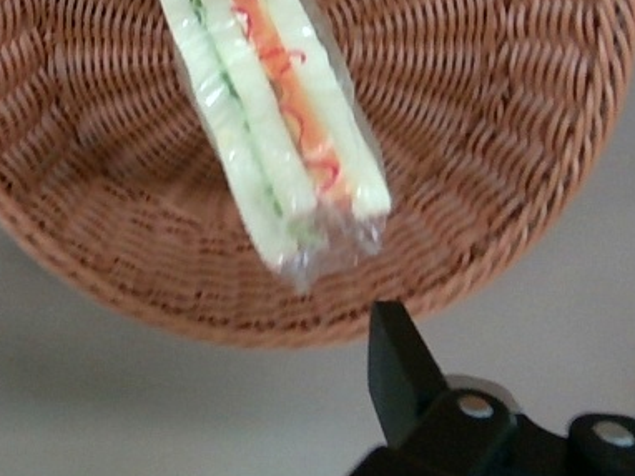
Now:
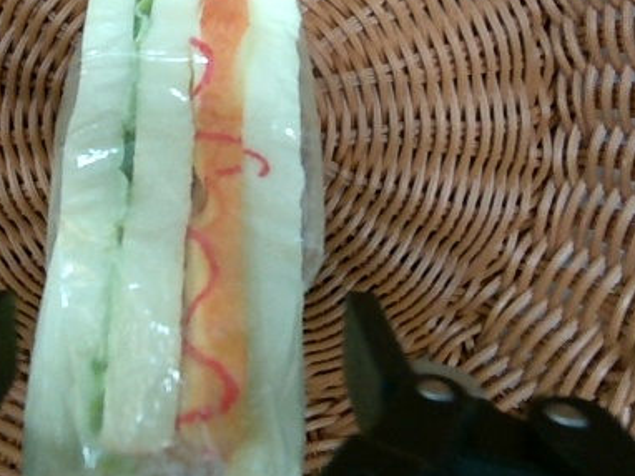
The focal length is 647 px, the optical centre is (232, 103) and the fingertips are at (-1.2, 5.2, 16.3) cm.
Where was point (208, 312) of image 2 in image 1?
[308, 141]
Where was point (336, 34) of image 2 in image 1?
out of view
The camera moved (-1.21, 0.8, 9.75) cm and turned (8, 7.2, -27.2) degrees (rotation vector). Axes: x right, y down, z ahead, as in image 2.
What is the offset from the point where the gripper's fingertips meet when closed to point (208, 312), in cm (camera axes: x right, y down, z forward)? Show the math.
Match in image 1: (308, 141)
Lens distortion: small
With the camera's turn undone = (308, 141) rotated by (-8, -7.2, 27.2) degrees = (182, 242)
Parallax in y = 242 - 312 = -70 px
Pixels from centre = 242 - 103 = 139 px
Depth = (focal length * move down - pixels from centre * move ahead) / parallax = (647 * 0.8 - 139 * 9.75) / (-70) = (517.6 - 1355.25) / (-70) = -837.65 / (-70) = 12.0 cm
Right of the camera = (x - centre x) * depth / focal length = (208 - 232) * 12.0 / 647 = -0.4 cm
Down from the camera = (y - centre y) * depth / focal length = (312 - 103) * 12.0 / 647 = 3.9 cm
From the fingertips = (right, down, depth) - fingertips = (-0.4, 3.9, 12.0) - (-1.2, 5.2, 16.3) = (0.8, -1.3, -4.3) cm
Would closing now pinch that exact spot? no
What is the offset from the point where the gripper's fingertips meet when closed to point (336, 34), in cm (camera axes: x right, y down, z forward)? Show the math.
Match in image 1: out of view, so can't triangulate
Estimated depth: about 20.3 cm
Right of the camera = (x - centre x) * depth / focal length = (336 - 232) * 20.3 / 647 = 3.3 cm
Down from the camera = (y - centre y) * depth / focal length = (34 - 103) * 20.3 / 647 = -2.2 cm
From the fingertips = (right, down, depth) - fingertips = (3.3, -2.2, 20.3) - (-1.2, 5.2, 16.3) = (4.5, -7.4, 4.0) cm
Would closing now pinch that exact spot? no
